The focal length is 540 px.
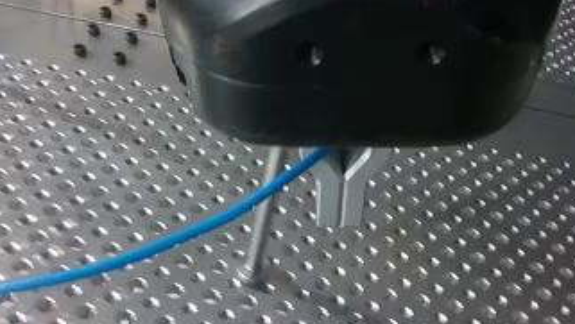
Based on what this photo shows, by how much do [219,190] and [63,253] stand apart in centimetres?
9.9

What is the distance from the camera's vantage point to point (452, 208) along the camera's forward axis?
0.37 m

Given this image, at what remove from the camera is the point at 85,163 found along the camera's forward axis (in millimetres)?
348

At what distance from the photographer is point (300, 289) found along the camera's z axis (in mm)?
307

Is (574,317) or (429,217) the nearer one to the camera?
(574,317)

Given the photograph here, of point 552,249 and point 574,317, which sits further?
point 552,249

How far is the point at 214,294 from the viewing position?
0.978 feet

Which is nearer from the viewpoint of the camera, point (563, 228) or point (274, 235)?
point (274, 235)

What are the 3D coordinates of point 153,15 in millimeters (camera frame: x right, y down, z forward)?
(-117, -127, 483)

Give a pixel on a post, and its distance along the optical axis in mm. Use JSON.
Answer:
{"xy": [260, 222], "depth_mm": 273}

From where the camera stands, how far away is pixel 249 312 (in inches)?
11.44

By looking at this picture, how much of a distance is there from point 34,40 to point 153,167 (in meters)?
0.16

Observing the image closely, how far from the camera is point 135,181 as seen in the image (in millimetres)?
344

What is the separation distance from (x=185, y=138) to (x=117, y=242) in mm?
99

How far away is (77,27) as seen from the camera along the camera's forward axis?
0.45 meters

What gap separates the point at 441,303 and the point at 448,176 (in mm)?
114

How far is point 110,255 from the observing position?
11.95 inches

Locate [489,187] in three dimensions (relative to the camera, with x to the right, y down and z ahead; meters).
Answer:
(0.148, 0.018, 0.396)
